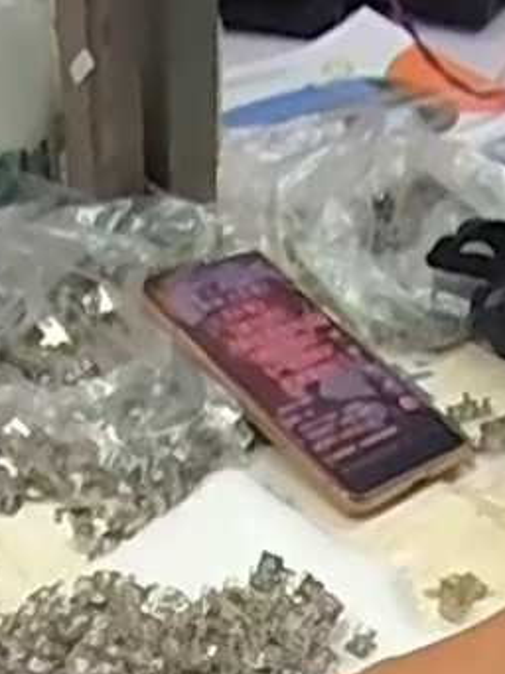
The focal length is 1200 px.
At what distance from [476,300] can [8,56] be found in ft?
0.990

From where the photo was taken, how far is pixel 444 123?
0.844 meters

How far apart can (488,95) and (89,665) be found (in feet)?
1.819

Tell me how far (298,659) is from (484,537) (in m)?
0.114

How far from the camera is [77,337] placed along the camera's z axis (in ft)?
1.888

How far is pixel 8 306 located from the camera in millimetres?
569

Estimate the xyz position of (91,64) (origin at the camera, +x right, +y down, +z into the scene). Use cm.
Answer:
(-7.4, -12.5, 58.6)

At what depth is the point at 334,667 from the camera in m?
0.404

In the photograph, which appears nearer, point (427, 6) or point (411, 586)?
point (411, 586)

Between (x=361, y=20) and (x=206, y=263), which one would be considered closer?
(x=206, y=263)

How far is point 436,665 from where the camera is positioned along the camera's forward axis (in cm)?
25.2

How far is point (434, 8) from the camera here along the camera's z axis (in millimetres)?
998

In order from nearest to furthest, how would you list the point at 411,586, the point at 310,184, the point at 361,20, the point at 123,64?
the point at 411,586 → the point at 123,64 → the point at 310,184 → the point at 361,20

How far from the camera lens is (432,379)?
588 mm

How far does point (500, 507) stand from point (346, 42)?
1.748ft

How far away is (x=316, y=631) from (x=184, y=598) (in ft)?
0.165

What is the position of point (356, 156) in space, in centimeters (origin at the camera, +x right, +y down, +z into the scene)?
(5.4, -9.3, 64.3)

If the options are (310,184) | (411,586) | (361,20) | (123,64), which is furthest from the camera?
(361,20)

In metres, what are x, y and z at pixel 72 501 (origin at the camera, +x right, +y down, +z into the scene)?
(-0.073, 0.067, 0.490)

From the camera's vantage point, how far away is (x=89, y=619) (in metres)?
0.422

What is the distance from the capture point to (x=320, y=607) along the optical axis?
0.422m

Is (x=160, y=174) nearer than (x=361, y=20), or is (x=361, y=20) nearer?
(x=160, y=174)

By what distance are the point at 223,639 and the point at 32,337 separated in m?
0.225
